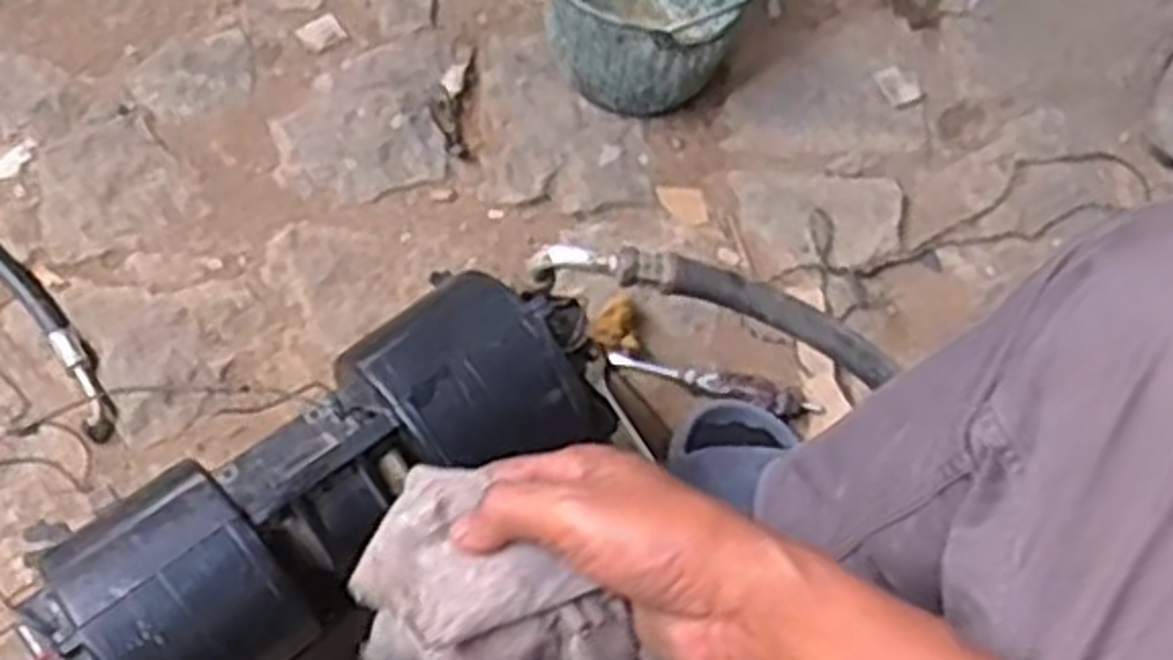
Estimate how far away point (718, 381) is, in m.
1.007
